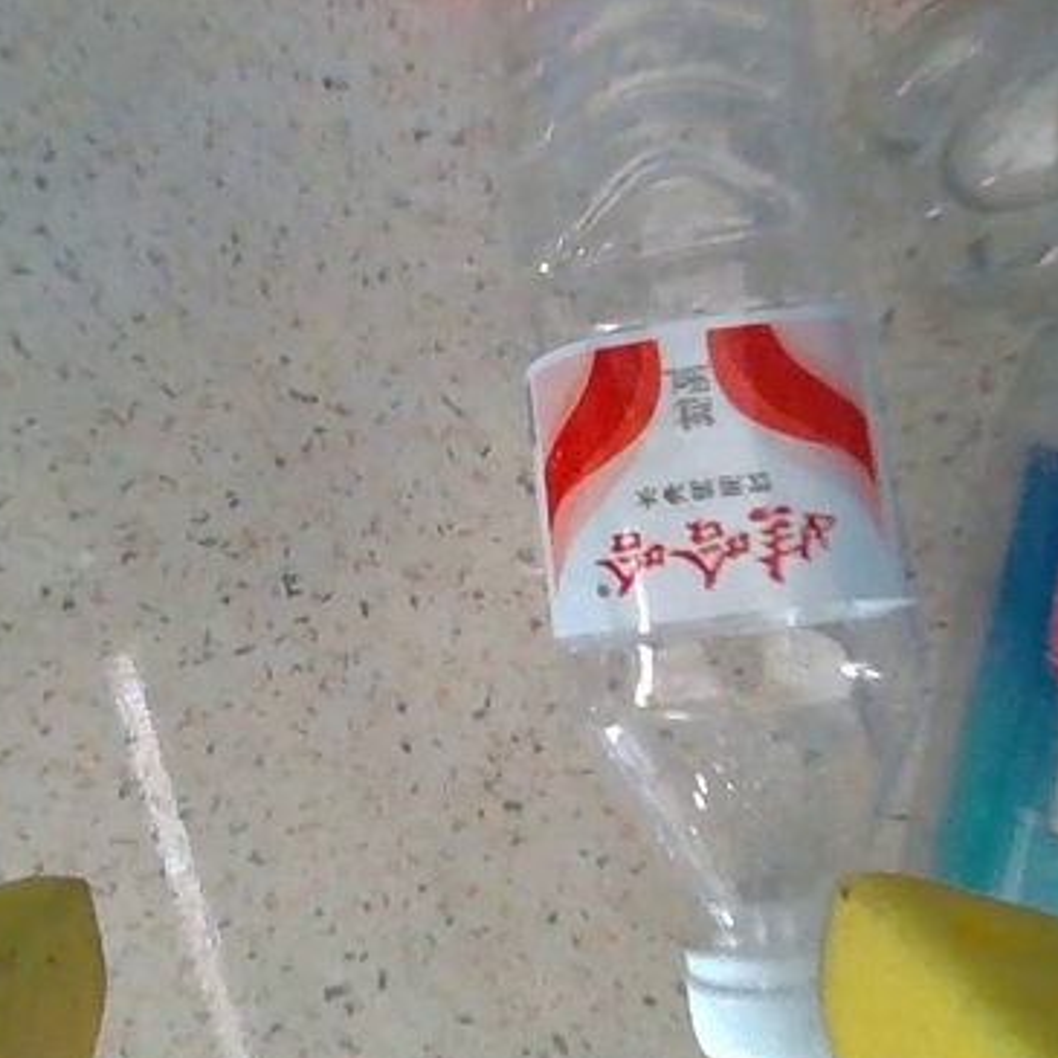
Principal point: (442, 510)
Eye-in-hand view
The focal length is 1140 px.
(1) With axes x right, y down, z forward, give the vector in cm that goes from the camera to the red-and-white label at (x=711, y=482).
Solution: [4.2, -0.4, 17.8]
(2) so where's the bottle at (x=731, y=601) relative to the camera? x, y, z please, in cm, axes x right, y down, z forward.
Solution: [4.5, 1.4, 17.5]
